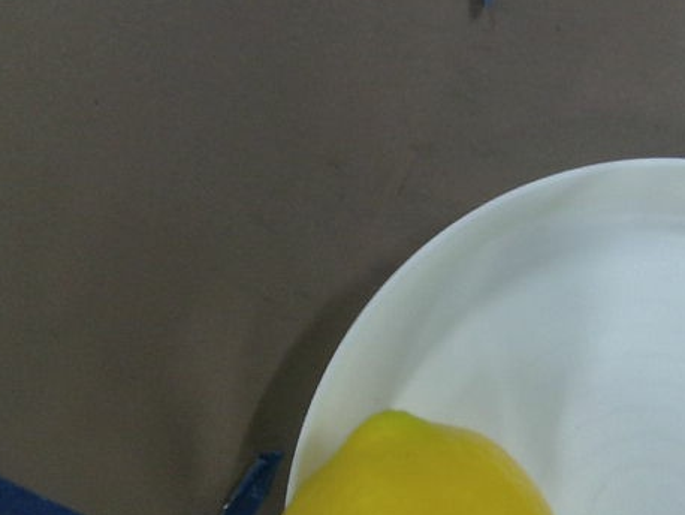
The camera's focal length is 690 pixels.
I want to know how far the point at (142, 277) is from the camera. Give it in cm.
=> 19.0 cm from the camera.
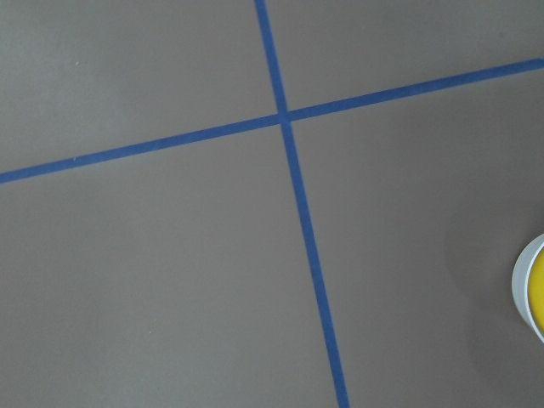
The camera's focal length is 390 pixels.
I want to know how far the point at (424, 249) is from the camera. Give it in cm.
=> 36.2 cm from the camera.
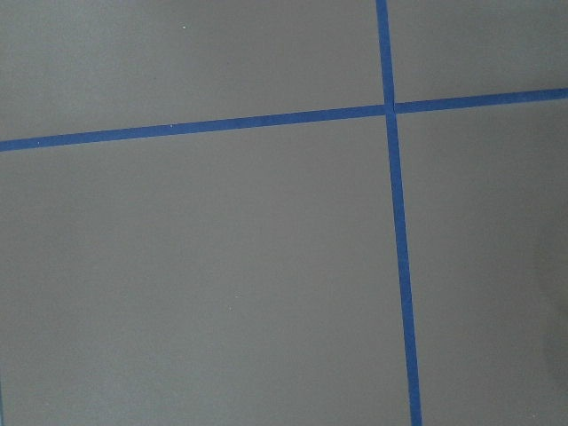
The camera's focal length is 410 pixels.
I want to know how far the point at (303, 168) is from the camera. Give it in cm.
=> 39.3 cm from the camera.
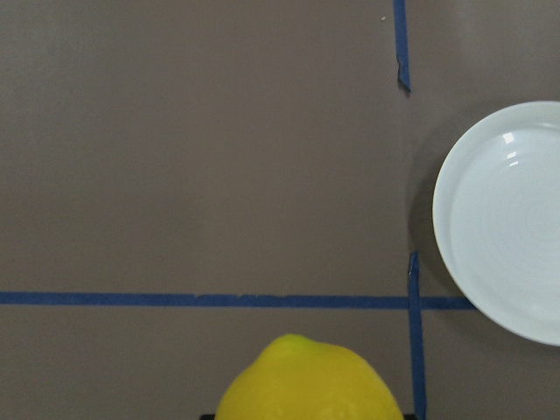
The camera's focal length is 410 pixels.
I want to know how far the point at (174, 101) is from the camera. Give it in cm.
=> 34.4 cm from the camera.
